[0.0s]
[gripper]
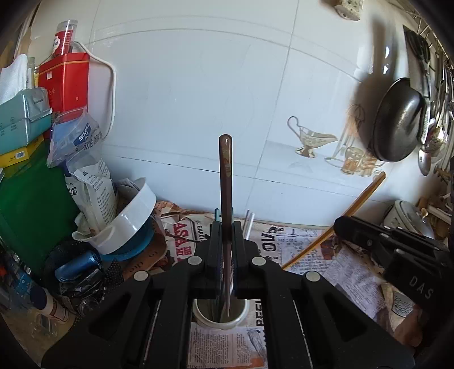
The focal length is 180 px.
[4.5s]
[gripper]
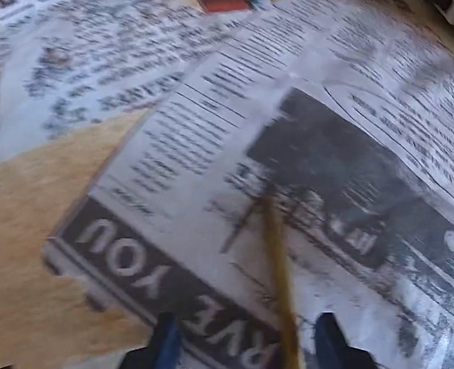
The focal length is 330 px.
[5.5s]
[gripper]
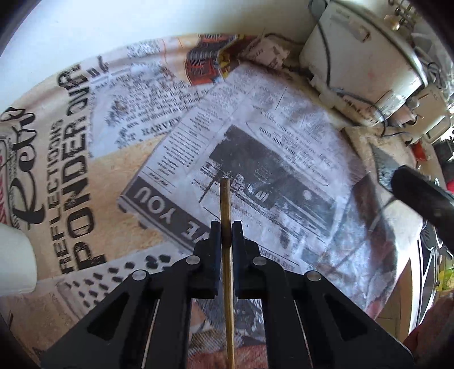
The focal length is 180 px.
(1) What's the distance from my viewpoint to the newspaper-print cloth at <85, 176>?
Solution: 14.4 centimetres.
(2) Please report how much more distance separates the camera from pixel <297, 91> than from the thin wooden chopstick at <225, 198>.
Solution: 14.1 centimetres.
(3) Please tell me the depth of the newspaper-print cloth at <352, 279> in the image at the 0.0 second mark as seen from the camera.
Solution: 36.3 centimetres.
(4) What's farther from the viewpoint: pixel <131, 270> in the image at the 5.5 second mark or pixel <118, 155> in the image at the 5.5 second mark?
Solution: Pixel <118, 155> in the image at the 5.5 second mark.
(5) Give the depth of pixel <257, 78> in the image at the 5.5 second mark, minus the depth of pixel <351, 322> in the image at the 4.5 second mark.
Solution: 12.8 centimetres.
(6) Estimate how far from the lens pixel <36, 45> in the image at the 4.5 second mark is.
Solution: 19.3 centimetres.
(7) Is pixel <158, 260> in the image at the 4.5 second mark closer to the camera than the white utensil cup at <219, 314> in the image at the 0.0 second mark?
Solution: Yes.
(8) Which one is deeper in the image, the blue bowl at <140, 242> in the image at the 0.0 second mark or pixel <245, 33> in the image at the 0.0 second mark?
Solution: The blue bowl at <140, 242> in the image at the 0.0 second mark.
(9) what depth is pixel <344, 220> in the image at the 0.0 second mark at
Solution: 11.8 centimetres.
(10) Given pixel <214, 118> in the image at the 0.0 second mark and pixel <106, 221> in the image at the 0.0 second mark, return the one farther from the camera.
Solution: Pixel <214, 118> in the image at the 0.0 second mark.
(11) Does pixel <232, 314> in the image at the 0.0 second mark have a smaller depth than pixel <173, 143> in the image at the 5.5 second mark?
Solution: No.
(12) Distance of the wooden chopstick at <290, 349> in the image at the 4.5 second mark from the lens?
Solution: 12.0 centimetres.
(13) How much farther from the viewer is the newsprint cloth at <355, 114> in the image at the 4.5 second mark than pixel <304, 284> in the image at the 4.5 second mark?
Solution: 4.4 centimetres.
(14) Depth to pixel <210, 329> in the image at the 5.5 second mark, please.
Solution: 12.0 centimetres.
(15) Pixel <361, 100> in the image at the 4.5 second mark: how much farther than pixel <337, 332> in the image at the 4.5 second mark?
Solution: 8.9 centimetres.
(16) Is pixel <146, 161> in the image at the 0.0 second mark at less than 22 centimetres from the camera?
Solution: No.
